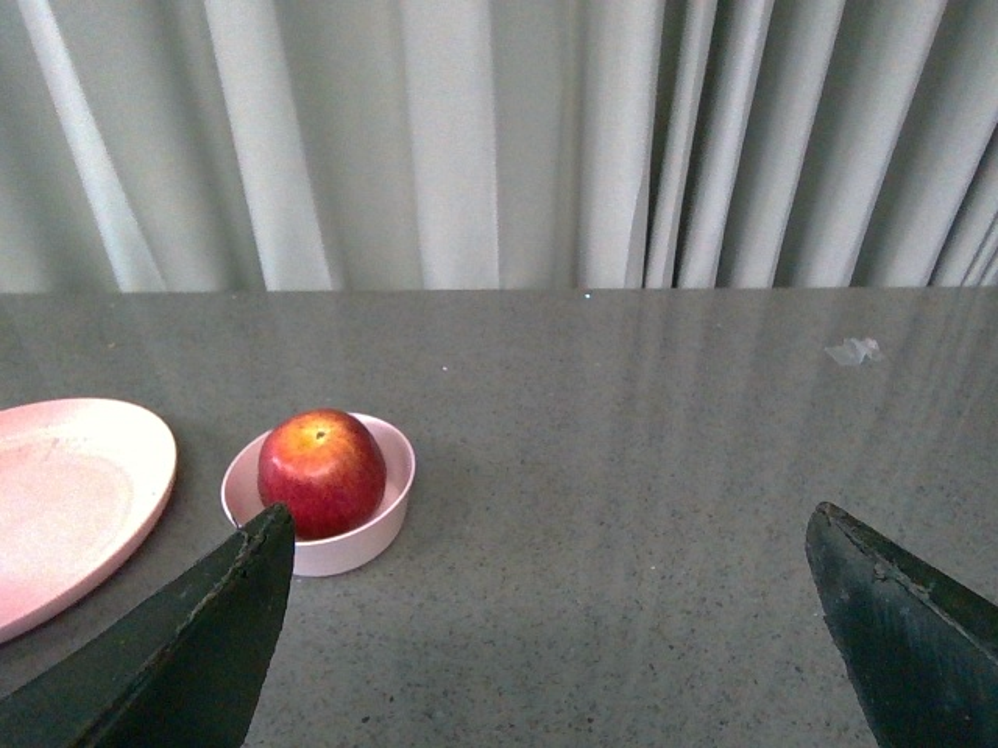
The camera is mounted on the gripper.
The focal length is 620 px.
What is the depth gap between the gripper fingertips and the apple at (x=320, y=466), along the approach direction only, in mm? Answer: The apple at (x=320, y=466): 207 millimeters.
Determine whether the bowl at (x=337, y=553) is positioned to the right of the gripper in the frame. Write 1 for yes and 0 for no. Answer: 0
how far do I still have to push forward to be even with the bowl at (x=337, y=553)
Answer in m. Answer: Roughly 0.181 meters ahead of the tips.
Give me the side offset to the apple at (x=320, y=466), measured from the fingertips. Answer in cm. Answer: Around 11.1 centimeters to the left.
